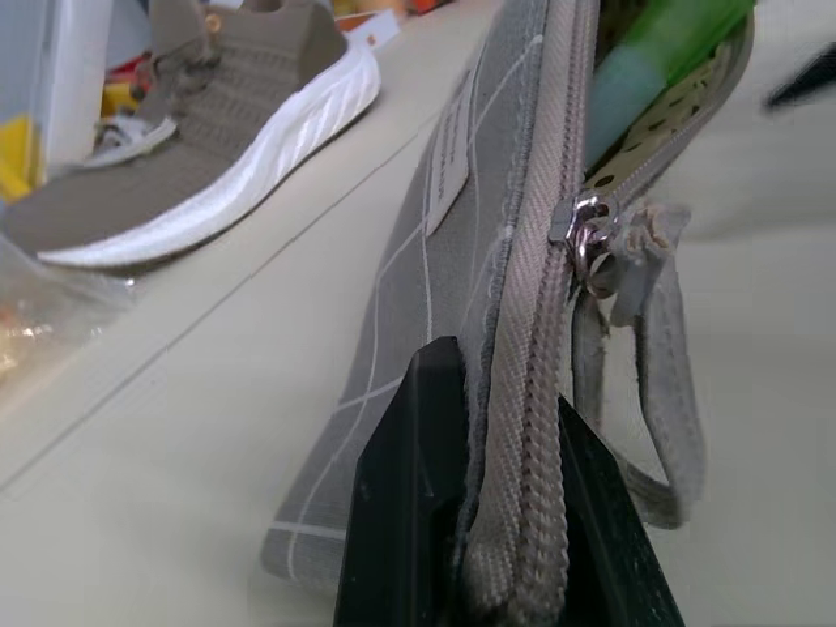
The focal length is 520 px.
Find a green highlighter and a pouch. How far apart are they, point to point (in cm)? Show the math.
Green highlighter: pixel (674, 33), depth: about 12.0 cm
Pouch: pixel (512, 244), depth: about 7.4 cm
Gap in the image plane: about 7.3 cm
Depth gap = 12.0 - 7.4 = 4.6 cm
Total distance = sqrt(gap in the image plane^2 + depth gap^2) = sqrt(7.3^2 + 4.6^2) = 8.6 cm
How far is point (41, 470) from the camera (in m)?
0.211
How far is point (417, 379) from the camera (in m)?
0.071
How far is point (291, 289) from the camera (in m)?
0.250
